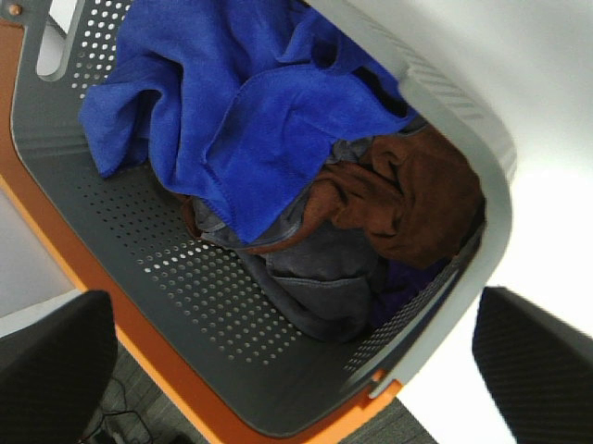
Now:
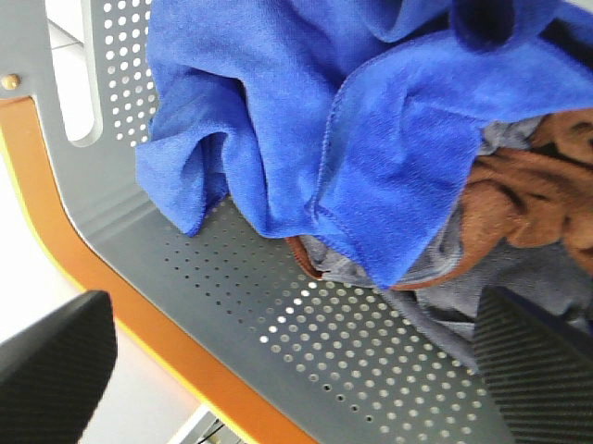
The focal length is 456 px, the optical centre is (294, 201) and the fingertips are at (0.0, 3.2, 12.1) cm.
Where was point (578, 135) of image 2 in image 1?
[383, 157]
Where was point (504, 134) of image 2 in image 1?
[345, 152]
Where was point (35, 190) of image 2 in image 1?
out of view
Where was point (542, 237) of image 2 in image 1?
[352, 222]
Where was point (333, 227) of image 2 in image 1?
[219, 194]
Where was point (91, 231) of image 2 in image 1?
[25, 147]
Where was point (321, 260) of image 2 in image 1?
[204, 221]
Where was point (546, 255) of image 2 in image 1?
[352, 236]
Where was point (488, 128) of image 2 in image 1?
[336, 145]
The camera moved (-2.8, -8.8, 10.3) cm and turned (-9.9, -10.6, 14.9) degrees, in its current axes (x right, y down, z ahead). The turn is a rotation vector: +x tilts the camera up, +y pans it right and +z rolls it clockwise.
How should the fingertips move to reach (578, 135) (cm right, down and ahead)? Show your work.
Same point in image 1: (383, 157)
Lens distortion: small
Without the rotation = (383, 157) rotated by (9.9, 10.6, -14.9) degrees = (453, 36)
Parallax in x = 453 - 578 = -125 px
Pixels from centre = 453 - 294 = 159 px
Depth = (focal length · move right - pixels from centre · move ahead) / parallax = (456 · (-2.8) - 159 · 10.3) / (-125) = (-1276.8 - 1637.7) / (-125) = -2914.5 / (-125) = 23.3 cm
Right of the camera ≈ 14.3 cm
Down from the camera ≈ -3.4 cm
Offset = (right, down, depth) - fingertips = (14.3, -3.4, 23.3) - (0.0, 3.2, 12.1) = (14.3, -6.6, 11.2) cm
Between the fingers? no
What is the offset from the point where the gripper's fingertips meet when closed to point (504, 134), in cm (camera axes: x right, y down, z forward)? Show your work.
Same point in image 1: (345, 152)
Lens distortion: small
Without the rotation = (345, 152) rotated by (9.9, 10.6, -14.9) degrees = (410, 43)
Parallax in x = 410 - 504 = -94 px
Pixels from centre = 410 - 294 = 116 px
Depth = (focal length · move right - pixels from centre · move ahead) / parallax = (456 · (-2.8) - 116 · 10.3) / (-94) = (-1276.8 - 1194.8) / (-94) = -2471.6 / (-94) = 26.3 cm
Right of the camera = (x - centre x) · depth / focal length = (504 - 294) · 26.3 / 456 = 12.1 cm
Down from the camera = (y - centre y) · depth / focal length = (134 - 201) · 26.3 / 456 = -3.9 cm
Offset = (right, down, depth) - fingertips = (12.1, -3.9, 26.3) - (0.0, 3.2, 12.1) = (12.1, -7.1, 14.2) cm
Between the fingers? no
